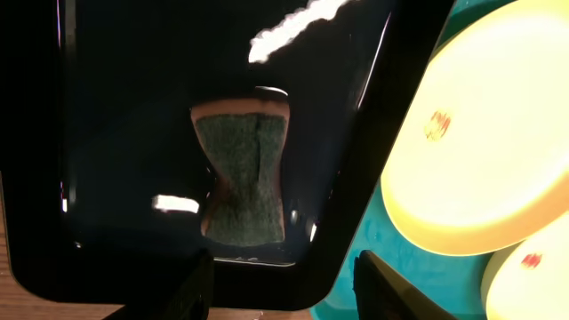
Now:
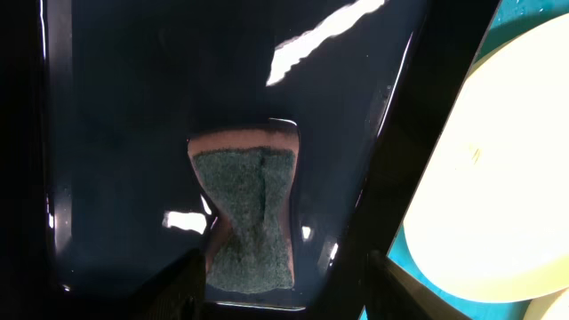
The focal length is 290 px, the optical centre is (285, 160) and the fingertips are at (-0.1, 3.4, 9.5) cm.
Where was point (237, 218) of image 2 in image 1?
[235, 177]
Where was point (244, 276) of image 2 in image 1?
[241, 231]
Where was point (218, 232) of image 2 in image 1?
[217, 192]
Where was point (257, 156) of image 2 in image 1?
[253, 121]
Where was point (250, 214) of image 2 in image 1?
[246, 173]
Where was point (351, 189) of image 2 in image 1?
[335, 156]
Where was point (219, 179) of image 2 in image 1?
[219, 141]
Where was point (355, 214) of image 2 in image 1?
[337, 179]
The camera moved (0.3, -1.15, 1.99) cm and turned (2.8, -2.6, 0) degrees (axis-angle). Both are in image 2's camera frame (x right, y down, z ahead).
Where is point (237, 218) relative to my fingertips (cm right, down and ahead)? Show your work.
Same point in image 1: (235, 177)
Lens distortion: small
Corrected for the turn = (235, 177) rotated by (-2.8, 2.6, 0) degrees = (248, 191)
Disparity in y = 191 - 218 = -27 px
Pixels from centre = 191 - 160 = 31 px
Depth = (focal length · move down - pixels from centre · move ahead) / disparity = (290 · (-1.15) - 31 · 1.99) / (-27) = (-333.5 - 61.69) / (-27) = -395.19 / (-27) = 14.6 cm
Right of the camera = (x - centre x) · depth / focal length = (237 - 285) · 14.6 / 290 = -2.4 cm
Down from the camera = (y - centre y) · depth / focal length = (218 - 160) · 14.6 / 290 = 2.9 cm
Offset = (right, down, depth) - fingertips = (-2.4, 2.9, 14.6) - (-0.1, 3.4, 9.5) = (-2.3, -0.5, 5.1) cm
Is that point where the fingertips would close? no
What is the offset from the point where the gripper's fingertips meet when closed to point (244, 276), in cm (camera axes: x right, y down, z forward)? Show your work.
Same point in image 1: (241, 231)
Lens distortion: small
Corrected for the turn = (241, 231) rotated by (-2.8, 2.6, 0) degrees = (254, 246)
Disparity in y = 246 - 276 = -30 px
Pixels from centre = 246 - 160 = 86 px
Depth = (focal length · move down - pixels from centre · move ahead) / disparity = (290 · (-1.15) - 86 · 1.99) / (-30) = (-333.5 - 171.14) / (-30) = -504.64 / (-30) = 16.8 cm
Right of the camera = (x - centre x) · depth / focal length = (244 - 285) · 16.8 / 290 = -2.4 cm
Down from the camera = (y - centre y) · depth / focal length = (276 - 160) · 16.8 / 290 = 6.7 cm
Offset = (right, down, depth) - fingertips = (-2.4, 6.7, 16.8) - (-0.1, 3.4, 9.5) = (-2.3, 3.3, 7.3) cm
Is that point where the fingertips would close? no
